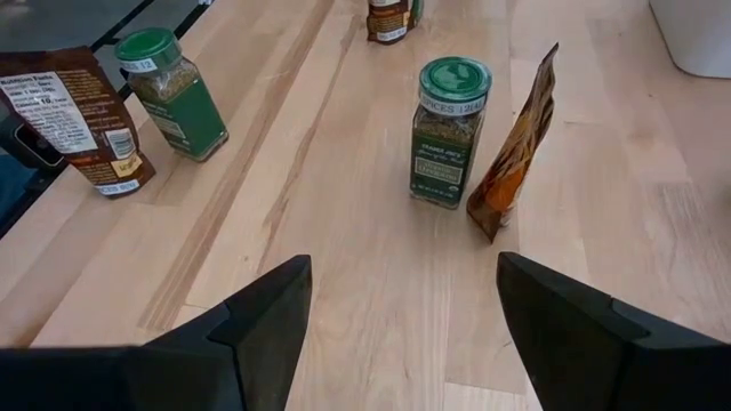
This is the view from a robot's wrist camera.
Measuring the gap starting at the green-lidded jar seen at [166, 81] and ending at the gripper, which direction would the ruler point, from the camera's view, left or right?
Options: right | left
right
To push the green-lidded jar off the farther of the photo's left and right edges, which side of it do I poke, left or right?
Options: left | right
left
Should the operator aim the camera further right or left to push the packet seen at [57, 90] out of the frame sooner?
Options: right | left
right
